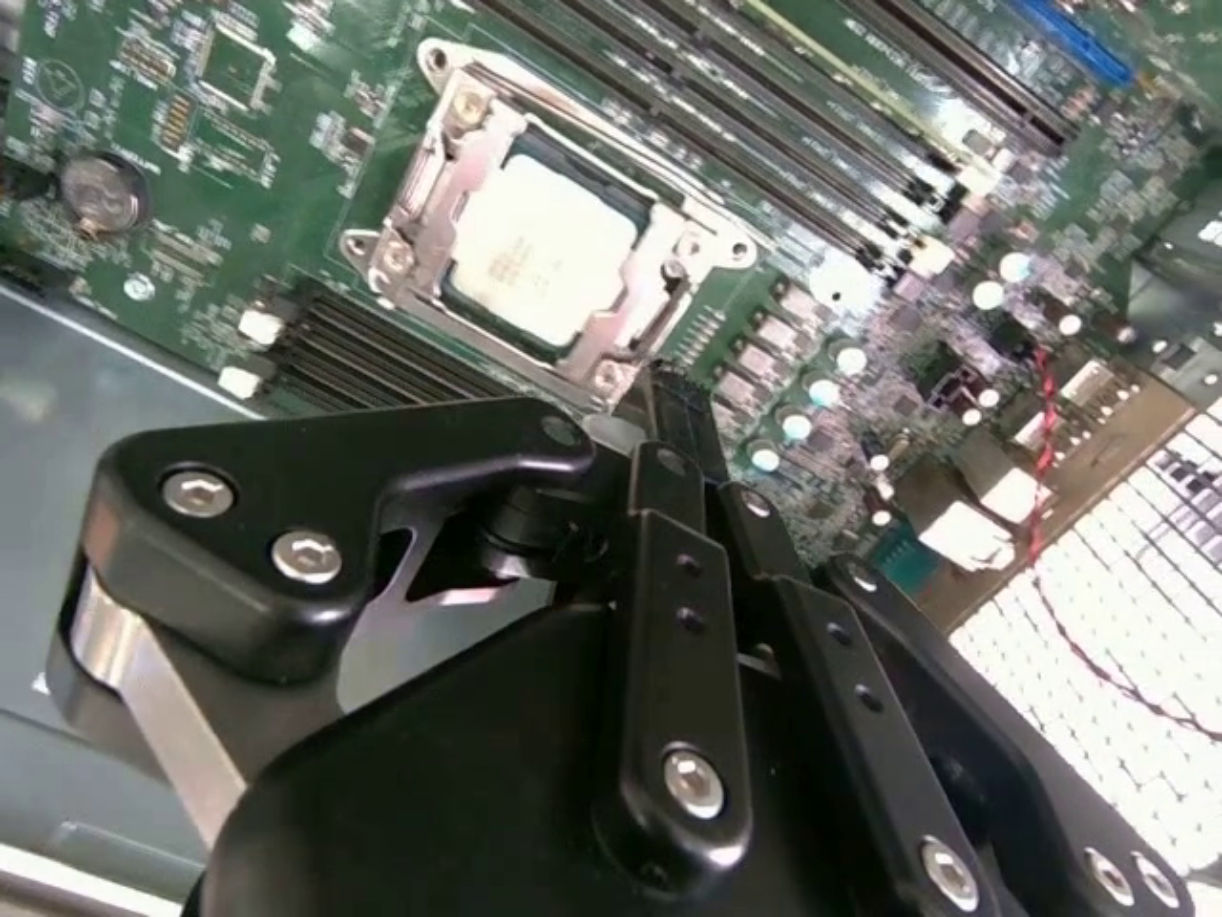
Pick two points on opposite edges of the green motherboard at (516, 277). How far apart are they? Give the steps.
Real size ≈ 30.6 cm
Edges: (63, 277), (1108, 277)
Size in pixels = 1108 − 63 = 1045 px
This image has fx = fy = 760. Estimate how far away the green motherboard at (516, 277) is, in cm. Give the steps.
Distance = focal length × real size ÷ size in pixels = 760 × 30.6 ÷ 1045 = 22.3 cm
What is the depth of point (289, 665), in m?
0.070
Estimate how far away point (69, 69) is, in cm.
19.7
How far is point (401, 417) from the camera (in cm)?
9.8
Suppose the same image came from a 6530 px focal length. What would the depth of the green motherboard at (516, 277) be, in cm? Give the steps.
Distance = focal length × real size ÷ size in pixels = 6530 × 30.6 ÷ 1045 = 191.2 cm
